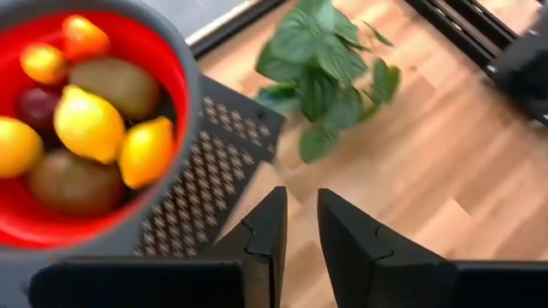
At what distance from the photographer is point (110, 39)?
22.9 centimetres

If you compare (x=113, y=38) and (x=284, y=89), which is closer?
(x=113, y=38)

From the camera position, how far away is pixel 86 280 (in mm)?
35

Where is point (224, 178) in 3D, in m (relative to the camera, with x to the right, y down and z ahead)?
(-0.047, 0.020, 0.256)

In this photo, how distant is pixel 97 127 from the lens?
0.201 m

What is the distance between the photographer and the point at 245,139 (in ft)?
0.873

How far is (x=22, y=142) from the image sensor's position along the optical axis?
0.205 meters

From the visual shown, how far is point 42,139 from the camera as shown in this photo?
22.3cm

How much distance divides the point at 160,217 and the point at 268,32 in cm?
34.8

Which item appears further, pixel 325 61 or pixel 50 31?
pixel 325 61

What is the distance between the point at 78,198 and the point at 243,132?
5.66 inches

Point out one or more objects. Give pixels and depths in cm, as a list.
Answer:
- red bowl (51, 213): 20.8 cm

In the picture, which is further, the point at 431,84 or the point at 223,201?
the point at 431,84

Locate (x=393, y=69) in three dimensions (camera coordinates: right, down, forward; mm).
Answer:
(158, -117, 372)

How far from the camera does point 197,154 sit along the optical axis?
0.261 meters

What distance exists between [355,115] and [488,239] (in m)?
0.261

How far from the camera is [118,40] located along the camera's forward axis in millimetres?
230

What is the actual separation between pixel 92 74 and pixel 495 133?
531 mm
